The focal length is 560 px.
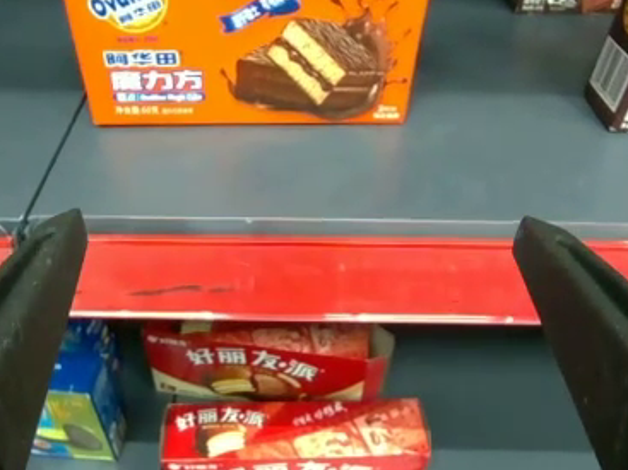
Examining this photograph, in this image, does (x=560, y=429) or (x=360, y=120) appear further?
(x=560, y=429)

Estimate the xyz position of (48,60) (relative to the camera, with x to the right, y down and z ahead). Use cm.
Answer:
(-18.0, -11.9, 36.7)

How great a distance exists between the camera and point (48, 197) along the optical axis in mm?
267

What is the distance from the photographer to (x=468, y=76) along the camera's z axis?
392mm

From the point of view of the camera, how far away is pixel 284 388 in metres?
0.613

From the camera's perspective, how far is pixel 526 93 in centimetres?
37.7

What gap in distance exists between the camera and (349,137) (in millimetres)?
329

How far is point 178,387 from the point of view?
627 millimetres

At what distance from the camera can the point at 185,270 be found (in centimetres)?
26.0

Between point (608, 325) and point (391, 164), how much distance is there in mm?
226

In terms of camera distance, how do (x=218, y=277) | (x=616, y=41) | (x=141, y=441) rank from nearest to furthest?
1. (x=218, y=277)
2. (x=616, y=41)
3. (x=141, y=441)

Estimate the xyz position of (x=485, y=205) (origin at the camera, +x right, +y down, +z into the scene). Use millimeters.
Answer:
(85, -15, 290)

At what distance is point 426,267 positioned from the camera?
0.264 m

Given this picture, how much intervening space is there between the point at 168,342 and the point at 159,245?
1.125 ft

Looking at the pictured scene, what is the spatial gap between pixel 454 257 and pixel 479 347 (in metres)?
0.509

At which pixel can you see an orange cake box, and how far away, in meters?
(242, 28), 0.288 meters

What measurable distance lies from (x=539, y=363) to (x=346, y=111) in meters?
0.524
